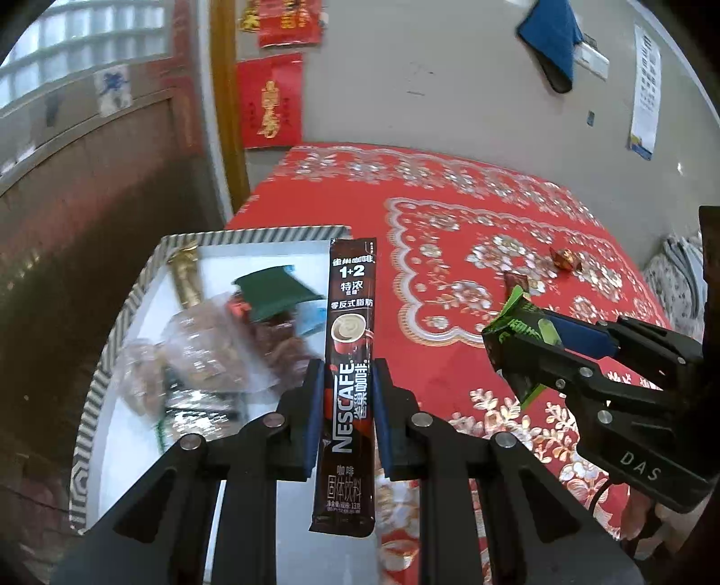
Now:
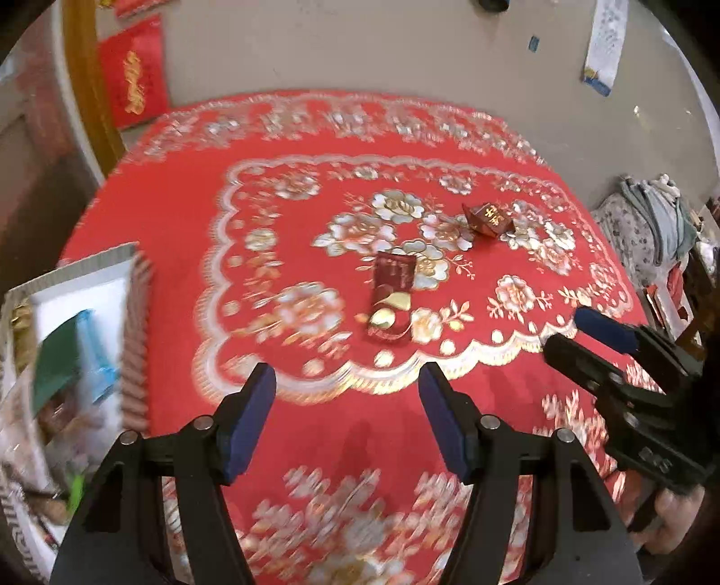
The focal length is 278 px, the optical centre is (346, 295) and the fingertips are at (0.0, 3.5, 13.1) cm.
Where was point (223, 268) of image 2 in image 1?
[408, 263]
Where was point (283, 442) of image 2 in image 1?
[467, 370]
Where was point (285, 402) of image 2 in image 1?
[468, 345]
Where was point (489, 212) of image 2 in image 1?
[566, 253]
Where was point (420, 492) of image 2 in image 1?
[547, 413]
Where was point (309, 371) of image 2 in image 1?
[478, 330]
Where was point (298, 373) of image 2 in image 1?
[472, 330]
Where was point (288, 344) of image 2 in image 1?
[464, 312]
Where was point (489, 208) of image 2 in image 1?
[566, 250]
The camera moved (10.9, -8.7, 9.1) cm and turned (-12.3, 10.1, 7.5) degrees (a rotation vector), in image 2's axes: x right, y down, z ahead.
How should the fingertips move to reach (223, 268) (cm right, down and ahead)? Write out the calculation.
In image 1: (408, 263)
Lens distortion: too large to triangulate
Depth ≈ 21.4 cm
Right of the camera ≈ -10.2 cm
Down from the camera ≈ -2.2 cm
Offset = (right, down, depth) − fingertips = (-10.2, -2.2, 21.4) − (0.0, 3.5, 13.1) = (-10.2, -5.7, 8.3) cm
Would the fingertips close on that exact spot? no
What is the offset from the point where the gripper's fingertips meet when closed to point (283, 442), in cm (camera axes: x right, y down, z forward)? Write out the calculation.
In image 1: (467, 370)
Lens distortion: too large to triangulate
Depth ≈ 15.2 cm
Right of the camera ≈ -3.9 cm
Down from the camera ≈ 9.1 cm
Offset = (right, down, depth) − fingertips = (-3.9, 9.1, 15.2) − (0.0, 3.5, 13.1) = (-3.9, 5.6, 2.1) cm
Would the fingertips close on that exact spot? no
